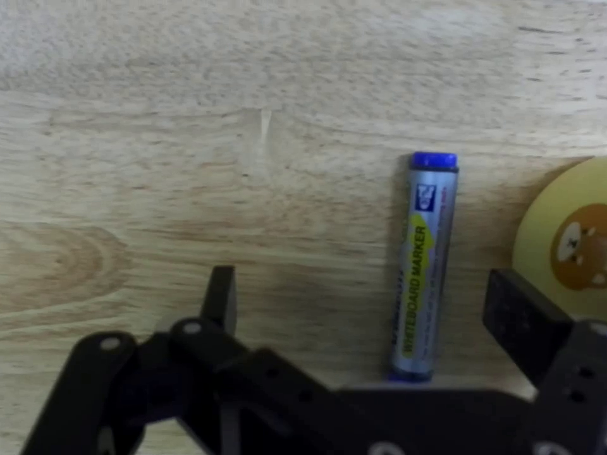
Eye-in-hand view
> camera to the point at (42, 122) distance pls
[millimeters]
~175 millimeters
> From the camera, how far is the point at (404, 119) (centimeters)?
~19.1 centimeters
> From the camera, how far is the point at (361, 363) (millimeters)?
~208 millimeters
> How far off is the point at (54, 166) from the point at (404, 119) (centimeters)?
~14.1 centimeters
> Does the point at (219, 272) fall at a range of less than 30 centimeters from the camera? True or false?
true
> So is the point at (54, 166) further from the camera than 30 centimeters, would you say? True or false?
false
